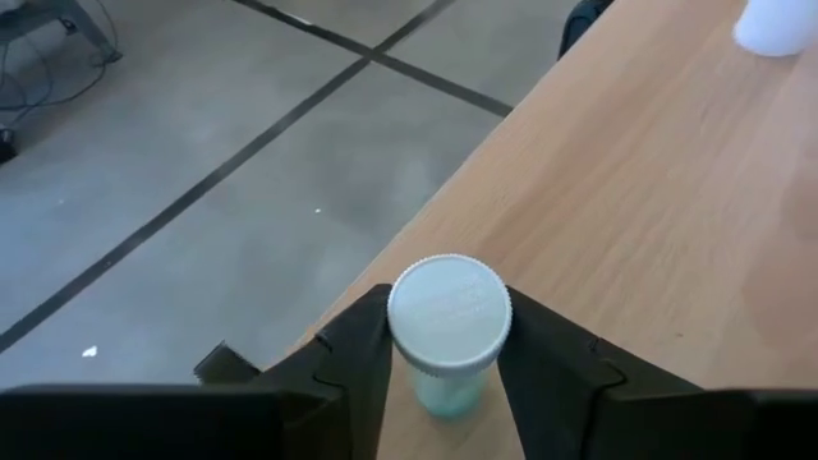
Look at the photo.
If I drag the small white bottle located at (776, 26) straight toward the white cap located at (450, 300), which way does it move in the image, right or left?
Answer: Left
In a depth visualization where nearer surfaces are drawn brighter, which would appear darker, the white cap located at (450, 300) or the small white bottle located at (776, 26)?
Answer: The small white bottle
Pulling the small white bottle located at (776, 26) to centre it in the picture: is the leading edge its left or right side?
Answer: Left
